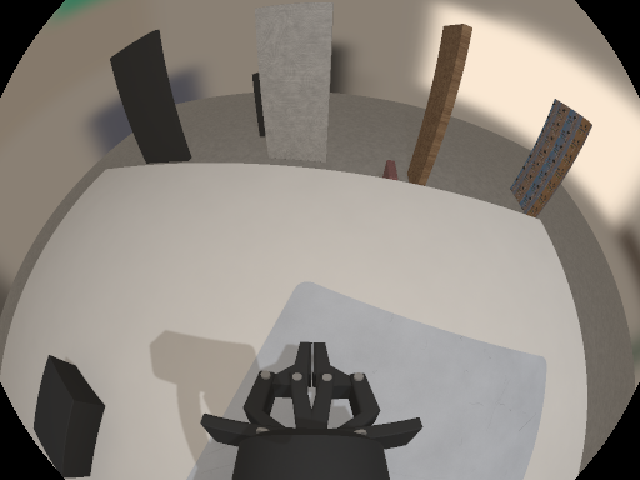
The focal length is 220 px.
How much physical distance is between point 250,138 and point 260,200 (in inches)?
93.28

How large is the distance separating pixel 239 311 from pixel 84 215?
1.222ft

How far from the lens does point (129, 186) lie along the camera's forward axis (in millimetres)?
257

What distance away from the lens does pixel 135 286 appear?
0.510 ft

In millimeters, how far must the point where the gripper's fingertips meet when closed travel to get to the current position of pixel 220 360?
70

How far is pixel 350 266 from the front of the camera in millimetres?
179

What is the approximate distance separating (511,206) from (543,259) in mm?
2280

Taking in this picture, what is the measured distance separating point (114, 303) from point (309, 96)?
1693mm

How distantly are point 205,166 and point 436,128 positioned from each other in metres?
1.384

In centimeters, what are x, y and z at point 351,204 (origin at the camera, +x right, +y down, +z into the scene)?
(3.4, -3.8, 22.7)

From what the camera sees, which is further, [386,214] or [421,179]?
[421,179]

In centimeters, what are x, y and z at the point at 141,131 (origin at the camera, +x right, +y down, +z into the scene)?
(-197.9, -120.2, 163.1)

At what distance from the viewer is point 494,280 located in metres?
0.169

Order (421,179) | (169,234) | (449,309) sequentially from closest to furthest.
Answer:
(449,309)
(169,234)
(421,179)

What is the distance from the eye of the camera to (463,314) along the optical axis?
0.493 ft

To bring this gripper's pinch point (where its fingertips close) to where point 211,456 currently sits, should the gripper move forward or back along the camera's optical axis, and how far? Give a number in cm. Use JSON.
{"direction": "back", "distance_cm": 3.7}

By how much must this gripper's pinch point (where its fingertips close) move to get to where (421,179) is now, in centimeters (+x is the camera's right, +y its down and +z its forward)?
(75.1, -50.9, 131.8)

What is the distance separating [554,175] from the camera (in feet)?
3.668

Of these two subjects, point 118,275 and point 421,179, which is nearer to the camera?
point 118,275

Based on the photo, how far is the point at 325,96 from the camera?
4.504ft

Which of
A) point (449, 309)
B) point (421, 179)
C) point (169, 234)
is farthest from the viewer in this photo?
point (421, 179)

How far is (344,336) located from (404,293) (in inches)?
2.41

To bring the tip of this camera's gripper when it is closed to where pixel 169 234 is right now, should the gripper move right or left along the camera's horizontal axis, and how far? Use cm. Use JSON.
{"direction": "left", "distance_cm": 15.9}

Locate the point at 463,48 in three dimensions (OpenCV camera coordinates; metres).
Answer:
(0.780, -1.045, 0.664)

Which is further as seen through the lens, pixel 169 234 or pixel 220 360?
pixel 169 234

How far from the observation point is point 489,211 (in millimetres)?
233

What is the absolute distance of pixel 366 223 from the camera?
21.1cm
